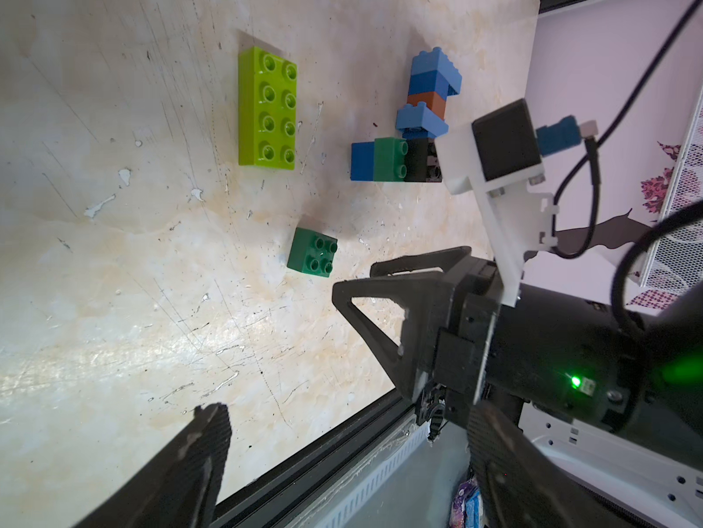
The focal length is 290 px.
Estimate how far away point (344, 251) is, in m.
0.287
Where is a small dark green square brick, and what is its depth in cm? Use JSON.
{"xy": [311, 251], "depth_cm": 22.9}
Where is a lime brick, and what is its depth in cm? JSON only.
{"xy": [267, 74], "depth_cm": 17.7}
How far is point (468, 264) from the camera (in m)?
0.183
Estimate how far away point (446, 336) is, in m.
0.145
